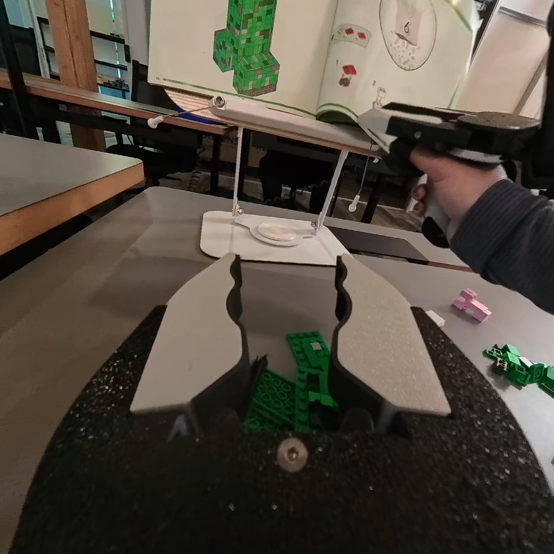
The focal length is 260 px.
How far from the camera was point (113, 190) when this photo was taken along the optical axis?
39.4cm

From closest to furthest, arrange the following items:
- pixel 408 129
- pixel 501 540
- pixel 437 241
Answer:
pixel 501 540, pixel 408 129, pixel 437 241

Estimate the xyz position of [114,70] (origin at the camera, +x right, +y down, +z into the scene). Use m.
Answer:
(-2.659, -3.413, 4.385)

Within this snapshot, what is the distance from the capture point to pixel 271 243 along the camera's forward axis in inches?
15.21

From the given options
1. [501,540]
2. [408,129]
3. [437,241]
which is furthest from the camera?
[437,241]

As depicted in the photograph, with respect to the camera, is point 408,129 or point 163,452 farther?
point 408,129

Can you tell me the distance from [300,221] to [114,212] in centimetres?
29.9

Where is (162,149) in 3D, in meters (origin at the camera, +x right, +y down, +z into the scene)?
(-0.850, -0.961, 1.991)

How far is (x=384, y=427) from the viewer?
0.07 meters

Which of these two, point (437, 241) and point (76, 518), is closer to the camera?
point (76, 518)

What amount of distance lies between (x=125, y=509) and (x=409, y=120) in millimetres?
270

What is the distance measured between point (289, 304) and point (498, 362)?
0.692 ft

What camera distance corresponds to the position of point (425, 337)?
7.8cm

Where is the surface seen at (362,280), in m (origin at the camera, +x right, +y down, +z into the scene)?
(0.035, 0.001, 0.104)

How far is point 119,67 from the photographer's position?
4304 mm

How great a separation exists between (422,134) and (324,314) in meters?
0.18

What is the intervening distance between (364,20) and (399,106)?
94 mm

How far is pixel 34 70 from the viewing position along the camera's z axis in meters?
2.09

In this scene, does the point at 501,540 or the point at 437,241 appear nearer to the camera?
the point at 501,540

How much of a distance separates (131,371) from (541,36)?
5174 millimetres

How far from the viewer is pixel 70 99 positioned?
4.445 ft

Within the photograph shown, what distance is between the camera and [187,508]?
0.145 ft

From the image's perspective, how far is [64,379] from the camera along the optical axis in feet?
0.56
